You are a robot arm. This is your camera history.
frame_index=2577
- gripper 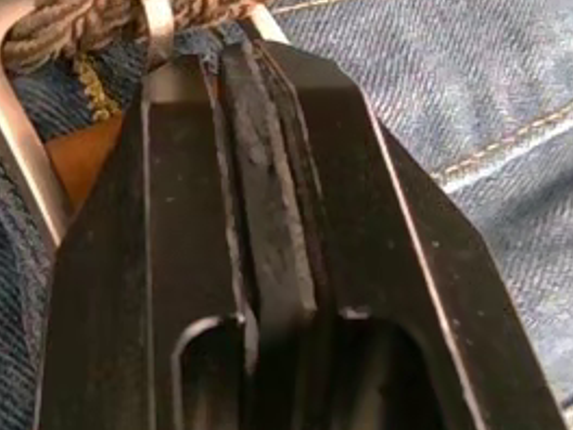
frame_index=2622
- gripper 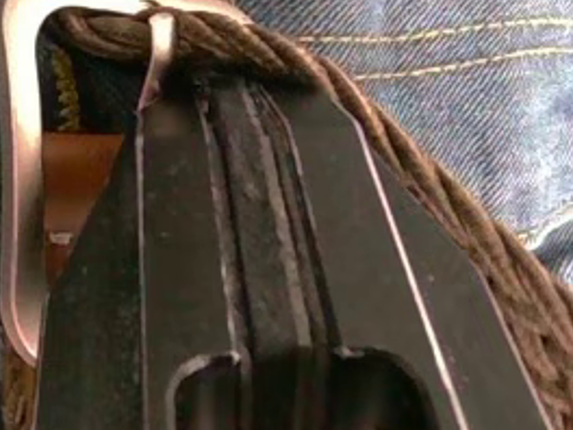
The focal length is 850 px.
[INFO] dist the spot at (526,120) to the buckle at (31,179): 110 millimetres
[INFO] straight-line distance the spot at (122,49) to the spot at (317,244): 43 millimetres
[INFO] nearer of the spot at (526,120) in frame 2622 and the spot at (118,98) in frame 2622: the spot at (118,98) in frame 2622
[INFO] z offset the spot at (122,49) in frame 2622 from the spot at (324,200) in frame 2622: 25 millimetres
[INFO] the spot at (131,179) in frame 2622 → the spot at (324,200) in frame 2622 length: 18 millimetres
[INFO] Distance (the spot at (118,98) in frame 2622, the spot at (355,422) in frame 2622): 53 millimetres
